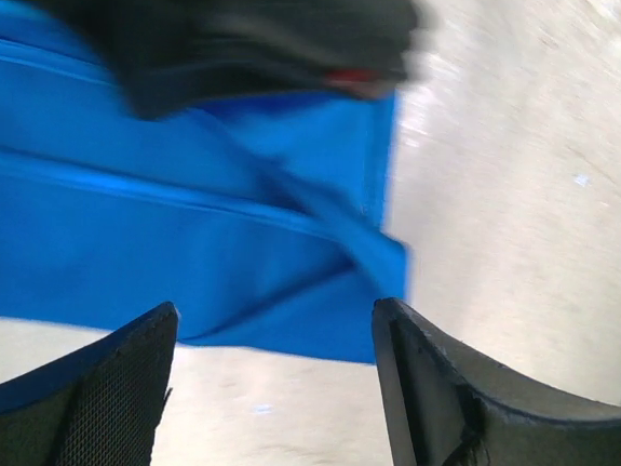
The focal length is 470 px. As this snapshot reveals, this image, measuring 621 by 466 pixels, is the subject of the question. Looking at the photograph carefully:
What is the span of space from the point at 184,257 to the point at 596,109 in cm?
22.4

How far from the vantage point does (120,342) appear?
106 millimetres

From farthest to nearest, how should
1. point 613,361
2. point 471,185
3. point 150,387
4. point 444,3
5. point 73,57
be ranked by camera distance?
1. point 613,361
2. point 471,185
3. point 444,3
4. point 73,57
5. point 150,387

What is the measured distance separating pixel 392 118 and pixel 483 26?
6.2cm

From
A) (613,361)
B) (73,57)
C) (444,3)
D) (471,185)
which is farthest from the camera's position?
(613,361)

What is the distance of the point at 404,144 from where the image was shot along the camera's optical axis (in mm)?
228

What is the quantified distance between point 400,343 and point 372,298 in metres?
0.101

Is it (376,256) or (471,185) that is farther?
(471,185)

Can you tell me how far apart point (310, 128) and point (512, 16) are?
11.4 cm

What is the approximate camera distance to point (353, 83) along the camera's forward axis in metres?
0.091

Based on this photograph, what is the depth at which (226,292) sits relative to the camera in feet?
0.722

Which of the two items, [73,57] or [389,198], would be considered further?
[389,198]

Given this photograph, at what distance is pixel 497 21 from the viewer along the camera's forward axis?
0.223 meters

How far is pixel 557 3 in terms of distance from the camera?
8.90 inches

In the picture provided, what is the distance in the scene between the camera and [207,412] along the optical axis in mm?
241

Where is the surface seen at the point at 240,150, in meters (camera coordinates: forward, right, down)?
(0.211, -0.032, -0.037)

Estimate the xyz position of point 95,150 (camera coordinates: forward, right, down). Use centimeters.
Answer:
(19.8, -9.3, -3.5)

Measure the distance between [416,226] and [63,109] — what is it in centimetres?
17.2

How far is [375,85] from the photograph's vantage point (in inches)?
3.64

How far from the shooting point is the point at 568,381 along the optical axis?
28.1 cm

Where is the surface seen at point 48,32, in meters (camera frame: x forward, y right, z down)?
(0.182, -0.105, -0.080)

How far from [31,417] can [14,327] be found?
6.88 inches

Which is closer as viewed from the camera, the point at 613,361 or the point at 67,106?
the point at 67,106
